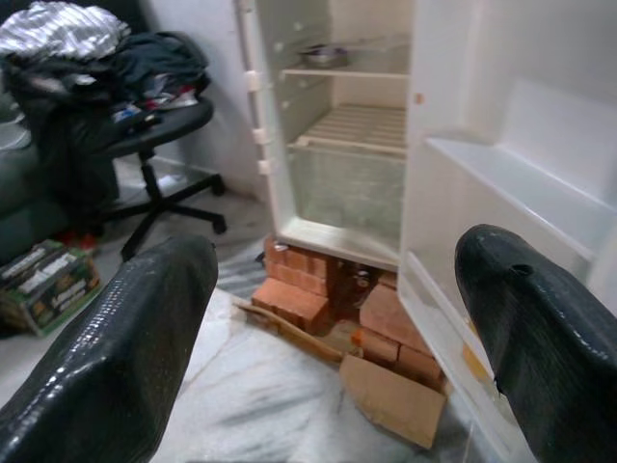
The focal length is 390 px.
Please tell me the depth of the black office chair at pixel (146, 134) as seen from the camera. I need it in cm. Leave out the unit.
117.2
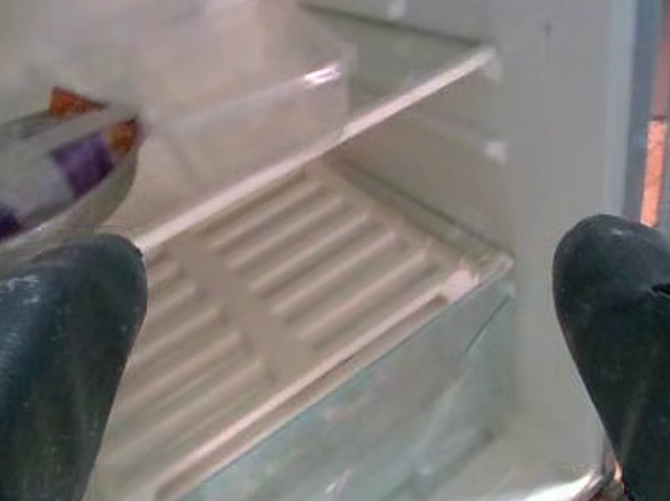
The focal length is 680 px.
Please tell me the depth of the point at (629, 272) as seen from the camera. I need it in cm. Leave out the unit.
8.1
